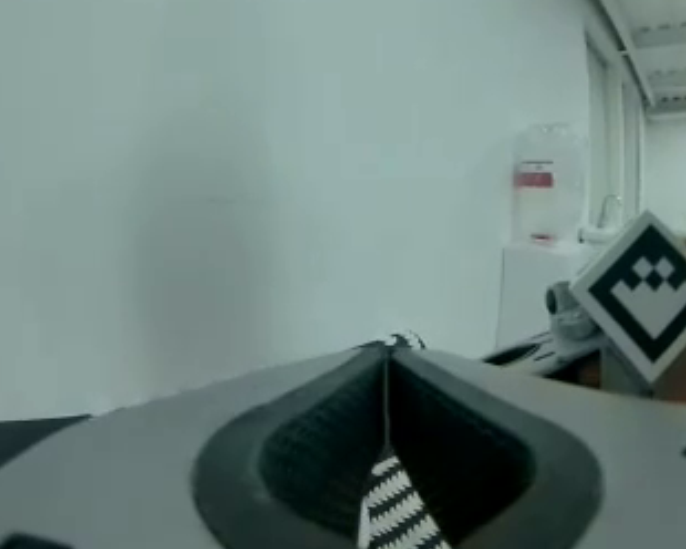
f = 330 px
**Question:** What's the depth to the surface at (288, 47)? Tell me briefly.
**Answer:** 59.0 cm from the camera.

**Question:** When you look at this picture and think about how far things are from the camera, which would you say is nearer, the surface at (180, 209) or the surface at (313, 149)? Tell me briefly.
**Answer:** Should be the surface at (180, 209).

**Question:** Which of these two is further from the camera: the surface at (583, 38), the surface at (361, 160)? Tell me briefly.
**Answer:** That would be the surface at (583, 38).

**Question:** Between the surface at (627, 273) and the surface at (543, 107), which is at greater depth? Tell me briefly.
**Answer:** It's the surface at (543, 107).

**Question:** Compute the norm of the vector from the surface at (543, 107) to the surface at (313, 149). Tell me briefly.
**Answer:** My estimate is 134.7 cm.

